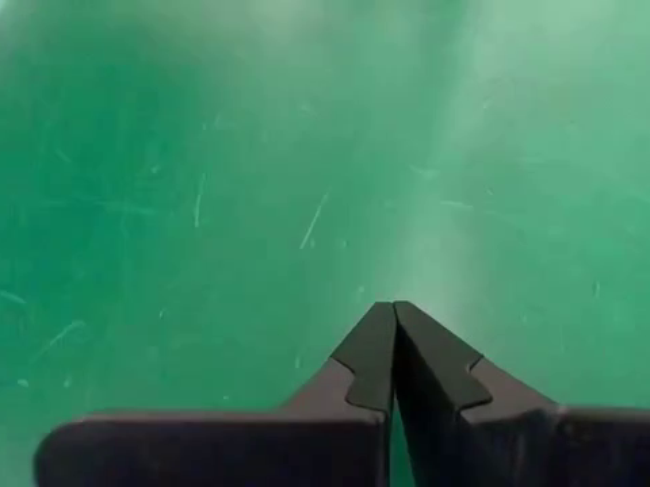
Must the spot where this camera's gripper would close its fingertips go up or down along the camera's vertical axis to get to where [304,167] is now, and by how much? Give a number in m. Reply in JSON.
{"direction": "up", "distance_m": 0.045}

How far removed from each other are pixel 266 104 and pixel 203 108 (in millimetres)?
22

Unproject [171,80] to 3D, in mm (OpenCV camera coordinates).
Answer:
(-57, -61, 167)

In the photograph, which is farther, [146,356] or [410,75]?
[410,75]

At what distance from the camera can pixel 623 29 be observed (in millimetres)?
166

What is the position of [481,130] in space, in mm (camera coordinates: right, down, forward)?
(53, -38, 145)

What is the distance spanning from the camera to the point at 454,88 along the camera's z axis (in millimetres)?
156

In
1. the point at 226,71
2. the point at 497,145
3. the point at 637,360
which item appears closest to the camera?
the point at 637,360

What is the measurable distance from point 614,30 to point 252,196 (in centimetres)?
15.7

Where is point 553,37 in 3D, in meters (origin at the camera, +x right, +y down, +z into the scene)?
(0.090, -0.081, 0.166)

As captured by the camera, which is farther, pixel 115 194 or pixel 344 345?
pixel 115 194

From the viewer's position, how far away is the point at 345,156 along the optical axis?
14.4 centimetres

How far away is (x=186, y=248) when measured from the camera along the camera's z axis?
131 mm

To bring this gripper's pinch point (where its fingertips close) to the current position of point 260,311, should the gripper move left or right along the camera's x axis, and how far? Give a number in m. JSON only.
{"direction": "left", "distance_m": 0.035}

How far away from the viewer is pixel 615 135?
0.460 feet

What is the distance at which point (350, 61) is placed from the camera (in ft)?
0.54

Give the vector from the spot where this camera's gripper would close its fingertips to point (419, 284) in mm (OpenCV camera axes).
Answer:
(8, -9, 12)

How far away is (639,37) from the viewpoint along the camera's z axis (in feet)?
0.54

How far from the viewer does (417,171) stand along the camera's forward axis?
13.9 centimetres

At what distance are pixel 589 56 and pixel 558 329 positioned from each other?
0.373ft

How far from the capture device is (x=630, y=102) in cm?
14.7

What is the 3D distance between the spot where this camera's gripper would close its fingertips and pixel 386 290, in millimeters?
14

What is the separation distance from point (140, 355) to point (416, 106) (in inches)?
4.61

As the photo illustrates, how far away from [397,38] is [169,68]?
8.8cm

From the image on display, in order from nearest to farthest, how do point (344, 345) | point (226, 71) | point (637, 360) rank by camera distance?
point (344, 345) → point (637, 360) → point (226, 71)

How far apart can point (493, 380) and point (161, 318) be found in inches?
3.54

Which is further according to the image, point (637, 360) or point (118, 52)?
point (118, 52)
